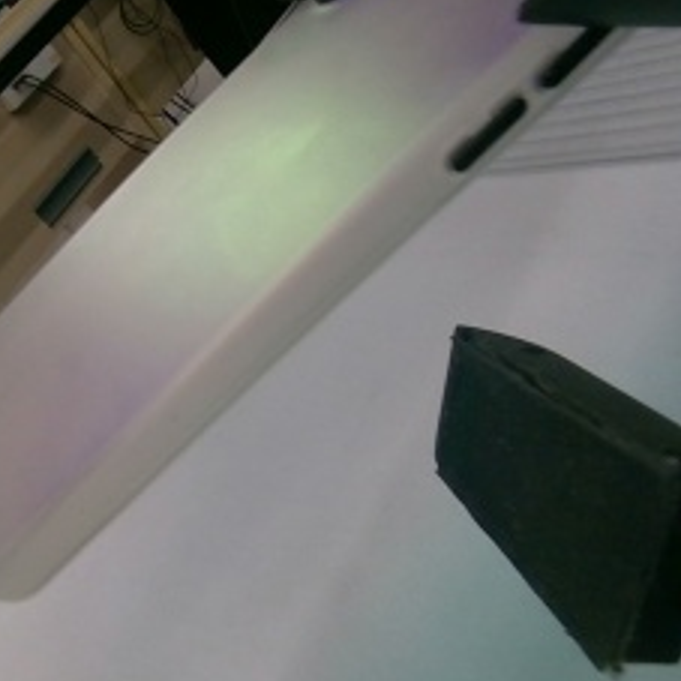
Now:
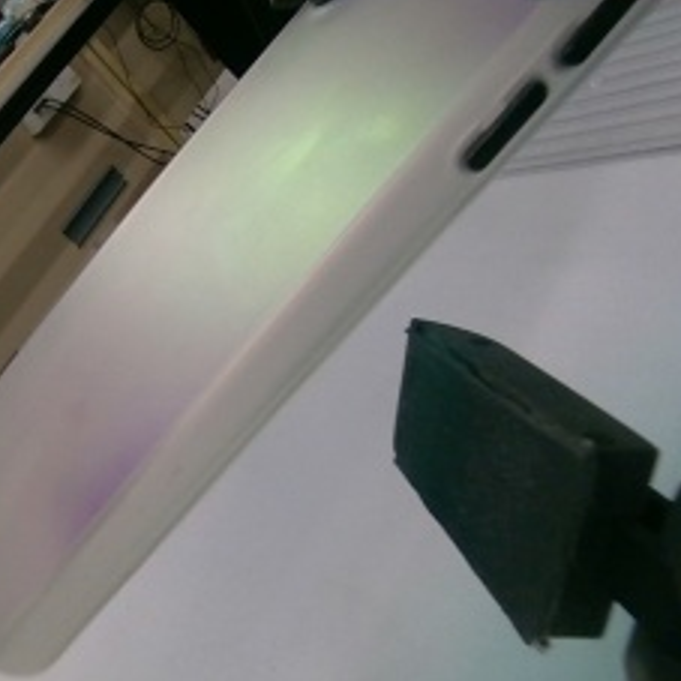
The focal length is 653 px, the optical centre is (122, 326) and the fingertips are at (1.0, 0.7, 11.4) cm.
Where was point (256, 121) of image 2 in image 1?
[254, 109]
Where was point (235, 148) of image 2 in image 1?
[232, 132]
